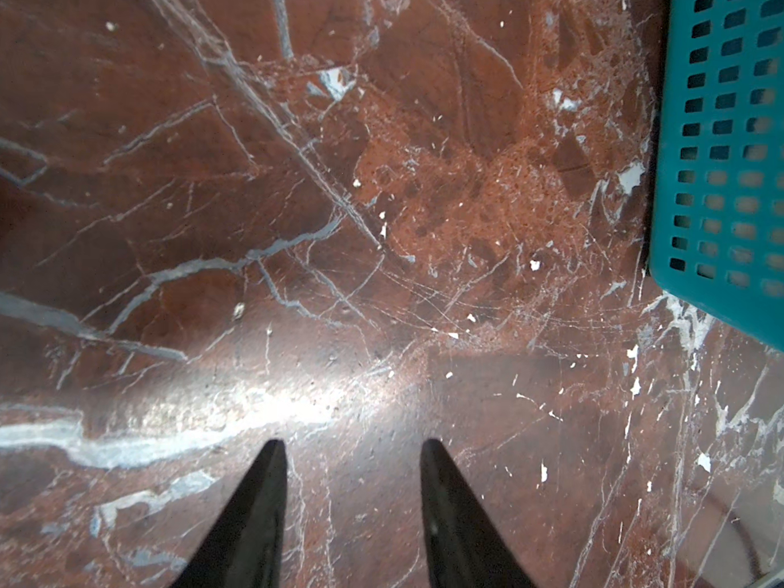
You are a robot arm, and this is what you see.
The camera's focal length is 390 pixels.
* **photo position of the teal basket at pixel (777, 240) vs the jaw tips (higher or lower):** higher
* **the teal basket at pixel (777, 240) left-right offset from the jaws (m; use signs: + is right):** 0.181
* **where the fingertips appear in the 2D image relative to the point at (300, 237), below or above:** below
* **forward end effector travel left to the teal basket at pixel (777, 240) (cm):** 8.2
